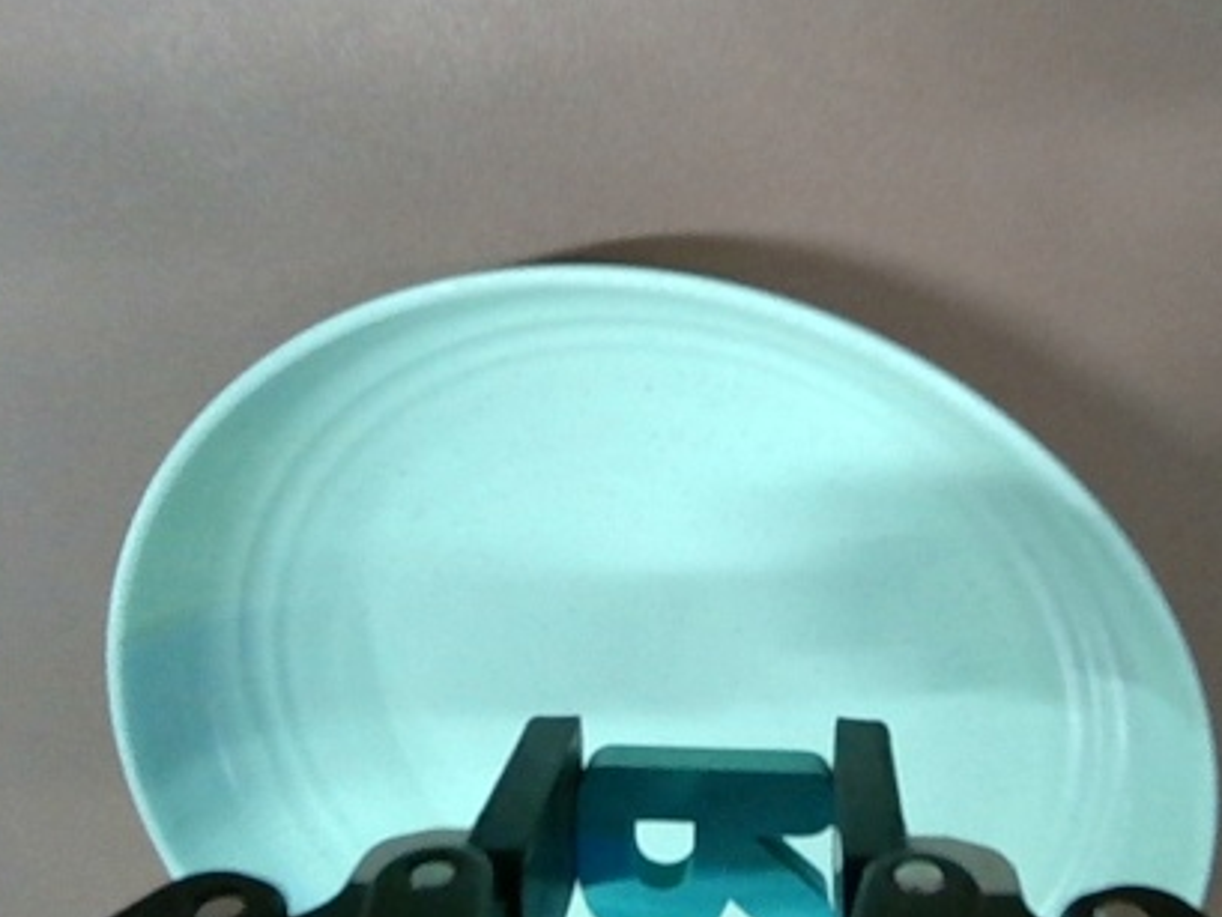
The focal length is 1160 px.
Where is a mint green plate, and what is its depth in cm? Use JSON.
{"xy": [664, 506], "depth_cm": 20.8}
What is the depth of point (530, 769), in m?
0.144
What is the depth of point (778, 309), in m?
0.166
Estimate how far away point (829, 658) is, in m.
0.214
